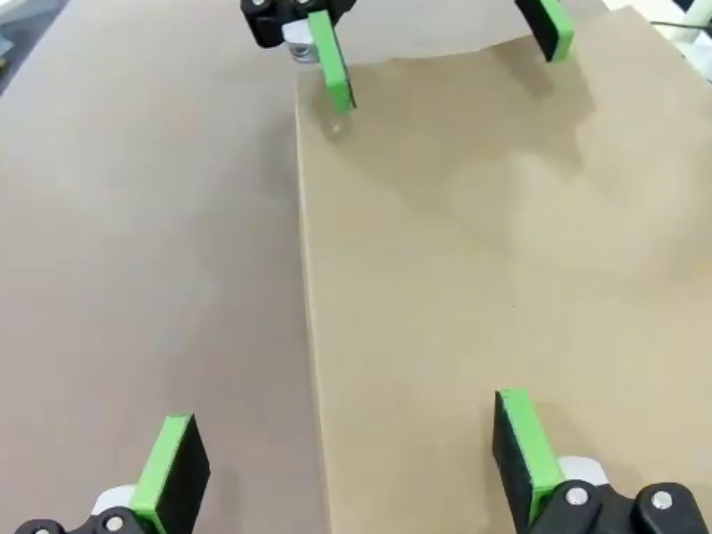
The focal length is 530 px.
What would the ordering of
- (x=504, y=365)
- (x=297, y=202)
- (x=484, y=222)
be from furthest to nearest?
(x=297, y=202) > (x=484, y=222) > (x=504, y=365)

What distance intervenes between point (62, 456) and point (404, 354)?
179 mm

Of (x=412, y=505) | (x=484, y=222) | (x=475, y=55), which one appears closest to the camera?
(x=412, y=505)

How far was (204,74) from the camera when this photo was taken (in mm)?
396

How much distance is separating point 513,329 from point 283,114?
0.822 feet

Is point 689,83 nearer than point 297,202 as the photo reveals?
Yes

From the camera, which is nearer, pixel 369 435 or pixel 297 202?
pixel 369 435

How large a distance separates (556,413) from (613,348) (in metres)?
0.031

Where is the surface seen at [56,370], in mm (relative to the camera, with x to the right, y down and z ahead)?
(-159, 56, 251)

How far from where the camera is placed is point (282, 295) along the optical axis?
0.902 ft

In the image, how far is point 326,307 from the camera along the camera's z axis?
183 millimetres

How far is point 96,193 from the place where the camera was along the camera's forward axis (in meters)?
0.325

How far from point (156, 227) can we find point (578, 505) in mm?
276

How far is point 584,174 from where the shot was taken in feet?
0.654

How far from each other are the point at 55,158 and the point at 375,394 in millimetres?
317

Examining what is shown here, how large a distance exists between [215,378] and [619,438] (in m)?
0.182

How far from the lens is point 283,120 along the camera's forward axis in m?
0.358

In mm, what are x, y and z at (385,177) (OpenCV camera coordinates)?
(12, -36, 211)

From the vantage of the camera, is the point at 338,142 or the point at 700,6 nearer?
the point at 338,142

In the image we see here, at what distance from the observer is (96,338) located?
0.262 m

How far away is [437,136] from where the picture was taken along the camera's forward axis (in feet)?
0.721

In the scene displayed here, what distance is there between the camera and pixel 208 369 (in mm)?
251

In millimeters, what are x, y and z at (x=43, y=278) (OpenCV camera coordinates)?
(-189, 7, 285)
